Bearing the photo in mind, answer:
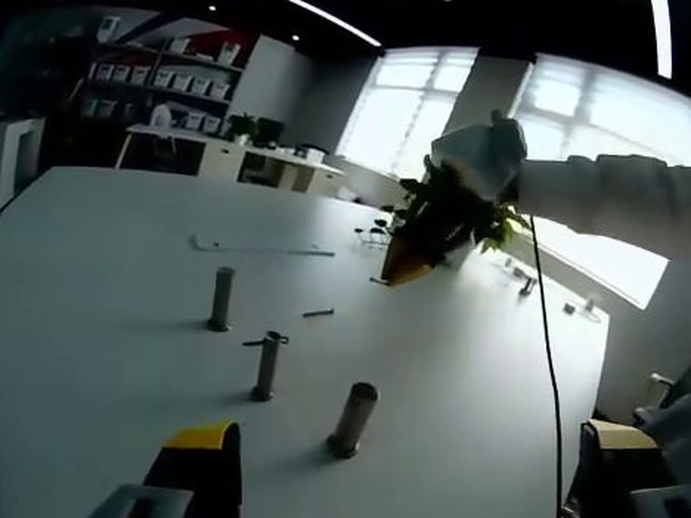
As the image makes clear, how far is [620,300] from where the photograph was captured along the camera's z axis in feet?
5.18

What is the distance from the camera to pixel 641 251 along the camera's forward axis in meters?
1.49

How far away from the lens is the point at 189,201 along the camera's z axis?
68.5cm

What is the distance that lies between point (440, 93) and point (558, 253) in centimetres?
227.3

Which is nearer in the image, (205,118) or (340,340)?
(340,340)

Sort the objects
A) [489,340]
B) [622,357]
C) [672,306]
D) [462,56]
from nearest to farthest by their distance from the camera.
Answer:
[489,340] → [672,306] → [622,357] → [462,56]

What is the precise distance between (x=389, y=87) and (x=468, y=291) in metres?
3.96

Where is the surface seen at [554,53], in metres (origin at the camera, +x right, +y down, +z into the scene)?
(1.788, -2.018, 1.969)

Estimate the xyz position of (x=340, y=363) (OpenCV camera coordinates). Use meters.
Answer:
(-0.008, 0.112, 0.324)

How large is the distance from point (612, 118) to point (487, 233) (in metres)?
2.20

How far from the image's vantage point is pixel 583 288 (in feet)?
5.97

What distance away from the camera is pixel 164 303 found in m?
0.31

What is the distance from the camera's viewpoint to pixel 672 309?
1.24m

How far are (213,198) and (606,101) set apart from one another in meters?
2.87

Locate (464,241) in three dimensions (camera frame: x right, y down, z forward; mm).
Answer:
(114, -18, 287)

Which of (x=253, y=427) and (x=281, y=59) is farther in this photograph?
(x=281, y=59)

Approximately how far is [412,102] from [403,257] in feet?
12.44

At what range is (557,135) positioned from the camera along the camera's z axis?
6.776ft

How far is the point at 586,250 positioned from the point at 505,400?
221.2 centimetres

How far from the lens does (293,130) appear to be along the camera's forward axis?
18.529 feet

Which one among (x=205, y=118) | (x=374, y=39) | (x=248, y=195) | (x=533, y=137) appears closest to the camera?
(x=248, y=195)

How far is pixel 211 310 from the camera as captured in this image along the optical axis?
1.006 feet

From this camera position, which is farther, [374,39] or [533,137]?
[374,39]
